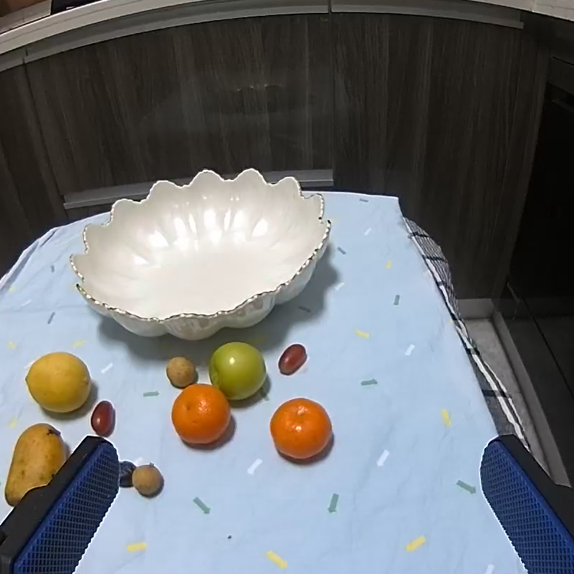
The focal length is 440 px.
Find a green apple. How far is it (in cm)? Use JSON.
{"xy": [236, 369], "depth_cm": 34.3}
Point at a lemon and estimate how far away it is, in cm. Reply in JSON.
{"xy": [57, 381], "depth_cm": 33.1}
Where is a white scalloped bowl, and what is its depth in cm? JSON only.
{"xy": [204, 258], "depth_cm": 51.7}
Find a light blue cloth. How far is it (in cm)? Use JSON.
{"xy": [294, 570], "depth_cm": 25.1}
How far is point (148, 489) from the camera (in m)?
0.290
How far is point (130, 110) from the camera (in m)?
0.725
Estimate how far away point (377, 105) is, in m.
0.729
